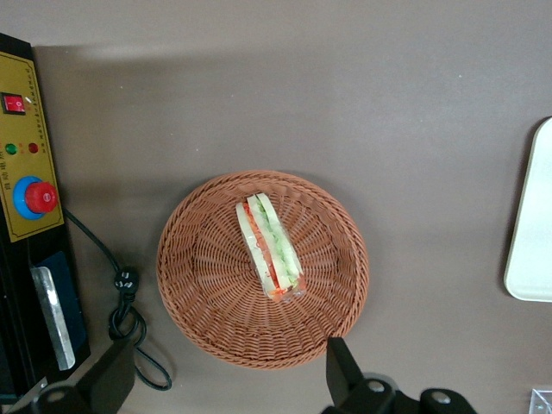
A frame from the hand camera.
Prompt: Can you tell how far the sandwich is from the camera? Answer in centimeters. Answer in JSON.
Response: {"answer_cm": 40.6}

Prompt: How wide is the basket near (206, 285) from the gripper's point of view? Answer in centimeters. Answer in JSON.
Response: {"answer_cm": 28.9}

